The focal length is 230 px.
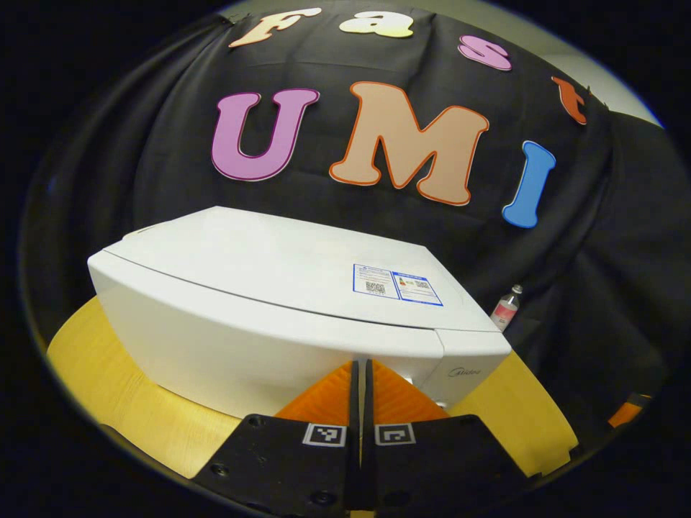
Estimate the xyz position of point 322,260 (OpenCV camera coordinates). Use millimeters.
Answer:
(-23, 2, 234)

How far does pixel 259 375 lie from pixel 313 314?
0.073 metres

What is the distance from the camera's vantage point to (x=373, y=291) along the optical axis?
0.193 metres

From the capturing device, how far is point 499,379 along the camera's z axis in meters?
0.360

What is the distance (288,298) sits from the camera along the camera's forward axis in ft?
0.523

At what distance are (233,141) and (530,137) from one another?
2.865ft

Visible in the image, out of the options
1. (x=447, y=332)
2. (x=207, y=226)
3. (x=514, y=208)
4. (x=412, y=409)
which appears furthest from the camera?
(x=514, y=208)

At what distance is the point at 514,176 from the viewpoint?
0.478m

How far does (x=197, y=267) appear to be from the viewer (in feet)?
0.546

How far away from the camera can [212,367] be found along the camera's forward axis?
146 mm

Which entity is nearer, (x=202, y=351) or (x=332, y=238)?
(x=202, y=351)

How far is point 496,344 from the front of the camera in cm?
14.4

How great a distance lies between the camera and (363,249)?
29.1cm

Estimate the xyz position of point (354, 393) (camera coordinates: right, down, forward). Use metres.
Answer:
(0.003, 0.078, 0.099)

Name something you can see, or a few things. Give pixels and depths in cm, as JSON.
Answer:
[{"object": "microwave oven", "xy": [276, 309], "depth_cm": 14.6}]

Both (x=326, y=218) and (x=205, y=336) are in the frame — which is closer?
(x=205, y=336)

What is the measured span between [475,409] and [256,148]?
2.772ft

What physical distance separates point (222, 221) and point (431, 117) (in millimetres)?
542
